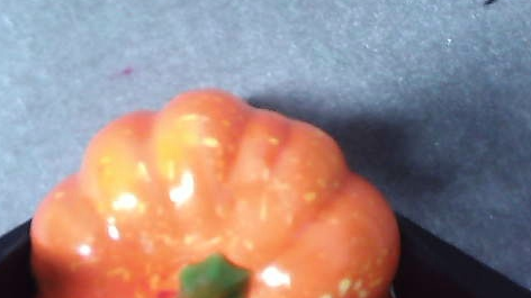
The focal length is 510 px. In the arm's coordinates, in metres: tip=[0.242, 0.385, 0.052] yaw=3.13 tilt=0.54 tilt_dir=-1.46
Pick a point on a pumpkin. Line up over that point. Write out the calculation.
Pumpkin: pixel (217, 168)
Spot straight below the gripper: (218, 231)
Error right in the picture ≈ 0.002 m
Error up in the picture ≈ 0.014 m
Picture right, in the arm's axes = (cos(yaw), sin(yaw)) = (cos(3.13), sin(3.13)) = (-1.000, 0.012)
Picture up, in the arm's axes = (-sin(yaw), cos(yaw)) = (-0.012, -1.000)
Move = error right * picture right + error up * picture up = 0.002 * (-1.000, 0.012) + 0.014 * (-0.012, -1.000) = (-0.002, -0.014) m
New position = tip + move = (0.242, 0.385) + (-0.002, -0.014) = (0.240, 0.371) m
Length of the move = sqrt((-0.002)^2 + (-0.014)^2) = 0.014 m
Lined up to begin with (within 0.02 m)? 0.014 < 0.02, so yes
